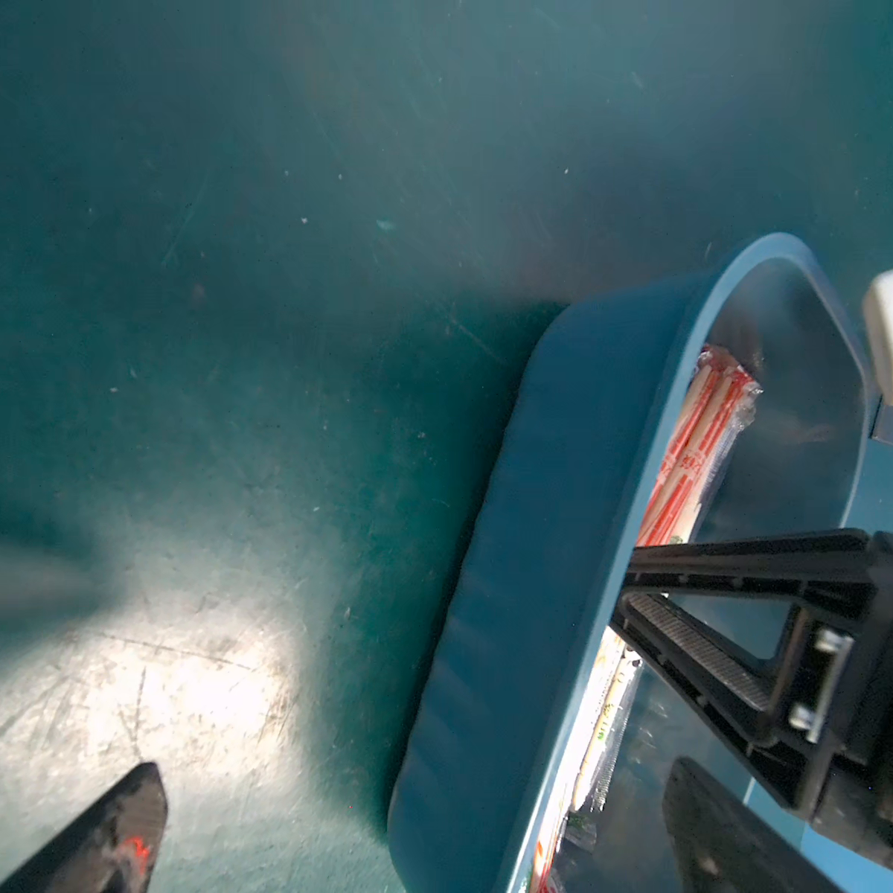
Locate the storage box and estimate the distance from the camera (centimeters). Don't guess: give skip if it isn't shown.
(482, 589), 15.8 cm
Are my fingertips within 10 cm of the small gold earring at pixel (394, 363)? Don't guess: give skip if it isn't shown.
skip
